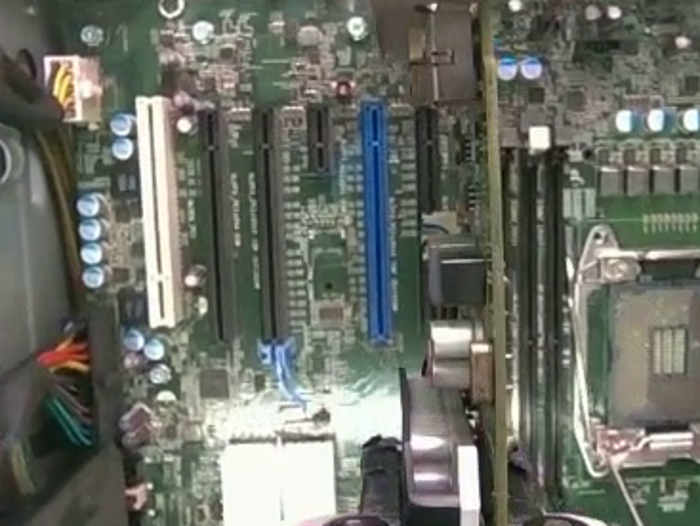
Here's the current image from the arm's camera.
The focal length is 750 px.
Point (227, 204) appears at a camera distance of 29.3cm.
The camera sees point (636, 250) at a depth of 28.5cm.
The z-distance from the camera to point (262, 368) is 30.3cm.
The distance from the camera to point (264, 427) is 30.6cm.
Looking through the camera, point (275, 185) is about 29.2cm away.
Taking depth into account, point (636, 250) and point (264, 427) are 16.3cm apart.
